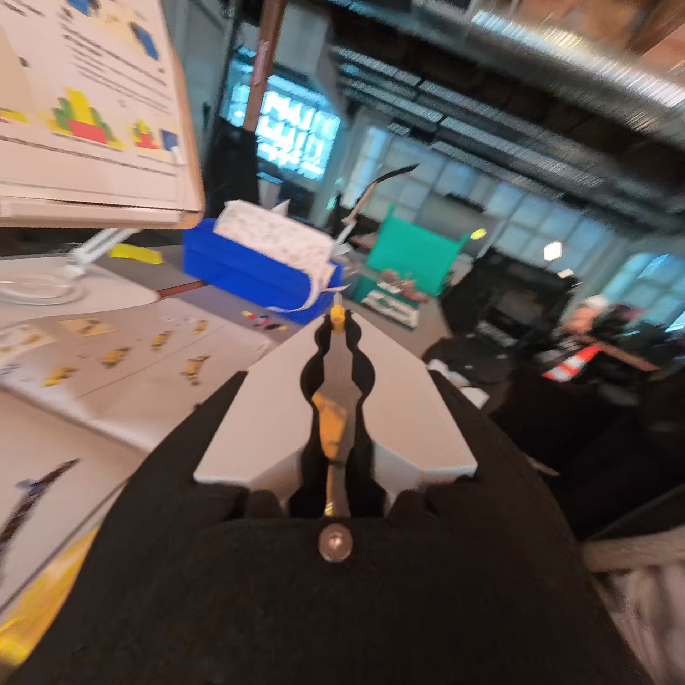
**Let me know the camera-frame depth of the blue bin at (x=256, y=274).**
53.4 cm.

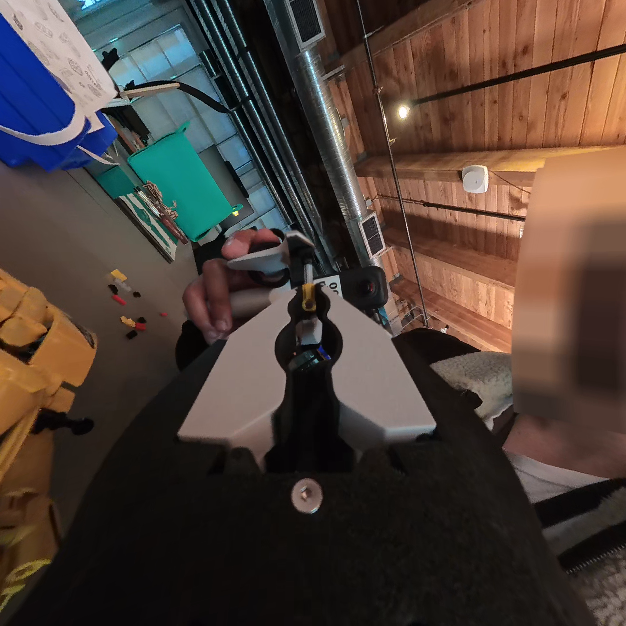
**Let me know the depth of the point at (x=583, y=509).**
22.5 cm.

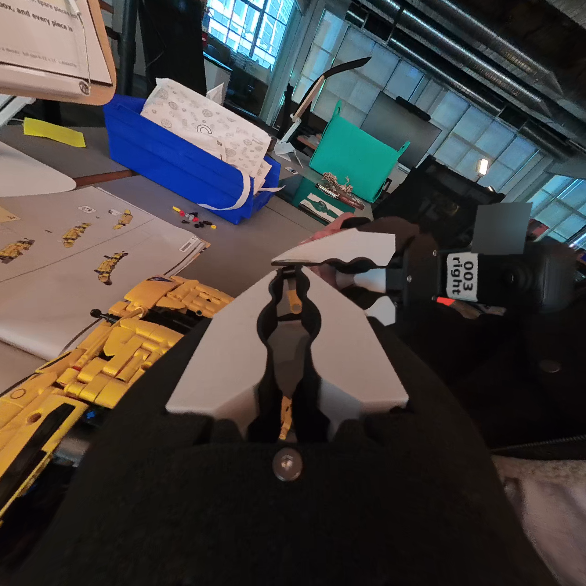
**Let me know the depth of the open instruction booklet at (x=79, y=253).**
27.3 cm.

